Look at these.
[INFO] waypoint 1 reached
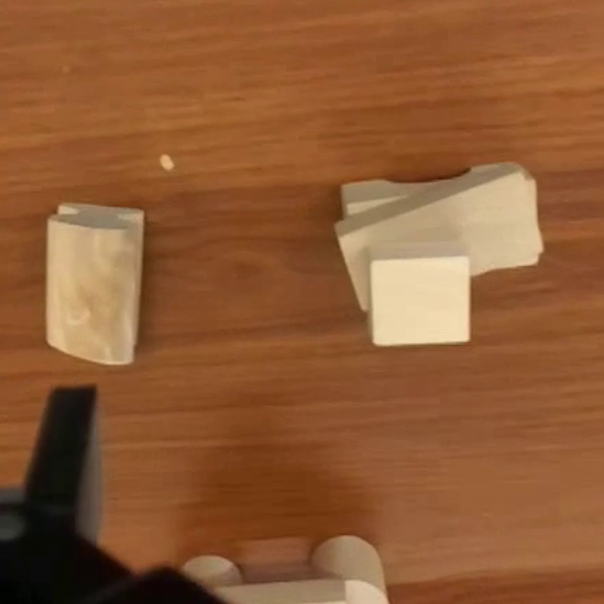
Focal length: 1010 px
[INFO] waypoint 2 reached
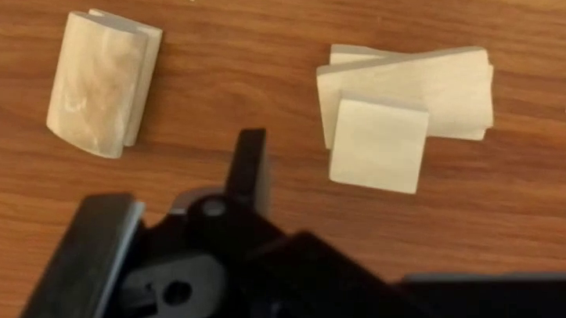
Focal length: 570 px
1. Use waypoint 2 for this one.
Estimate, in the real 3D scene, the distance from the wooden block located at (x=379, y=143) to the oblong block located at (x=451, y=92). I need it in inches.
1.4
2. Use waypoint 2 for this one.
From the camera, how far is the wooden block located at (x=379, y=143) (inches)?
8.5
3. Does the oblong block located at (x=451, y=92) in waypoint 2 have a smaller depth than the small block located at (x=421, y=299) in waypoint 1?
yes
